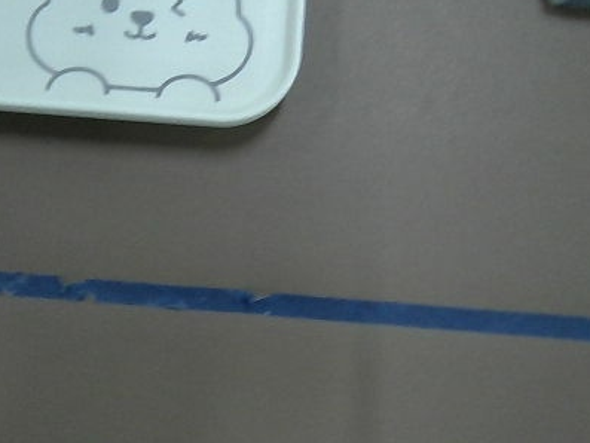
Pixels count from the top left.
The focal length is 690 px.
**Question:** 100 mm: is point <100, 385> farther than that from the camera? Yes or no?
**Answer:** Yes.

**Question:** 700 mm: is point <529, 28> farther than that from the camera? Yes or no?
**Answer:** No.

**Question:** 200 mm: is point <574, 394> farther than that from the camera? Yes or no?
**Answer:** Yes.

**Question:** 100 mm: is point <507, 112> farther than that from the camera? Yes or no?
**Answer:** Yes.

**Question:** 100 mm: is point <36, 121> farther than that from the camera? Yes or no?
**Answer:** Yes.

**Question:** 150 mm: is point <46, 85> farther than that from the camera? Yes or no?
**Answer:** Yes.

